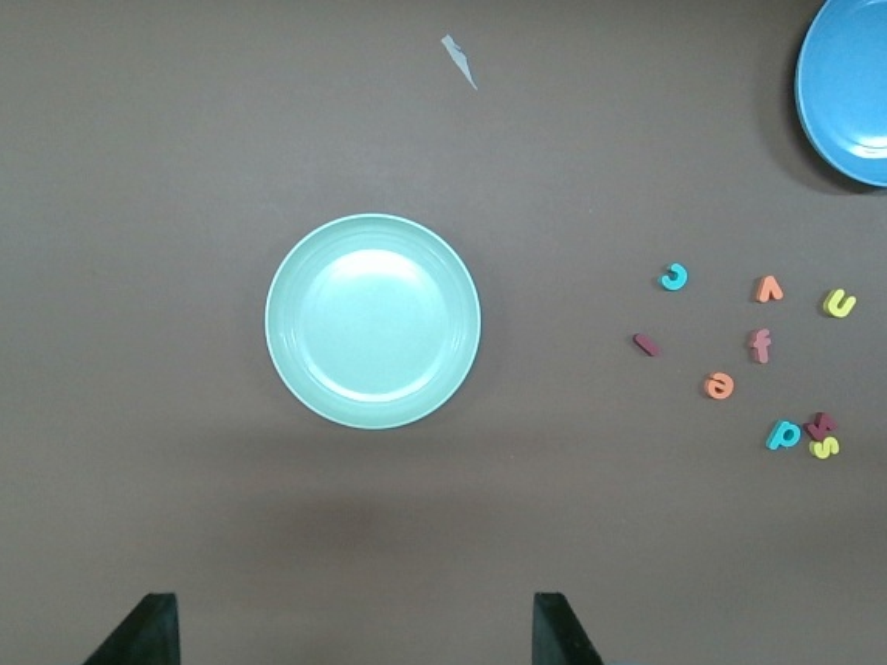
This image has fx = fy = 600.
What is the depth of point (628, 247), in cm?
57.3
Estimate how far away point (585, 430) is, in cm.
59.5
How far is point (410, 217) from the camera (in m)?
0.564
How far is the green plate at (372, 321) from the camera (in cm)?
55.0
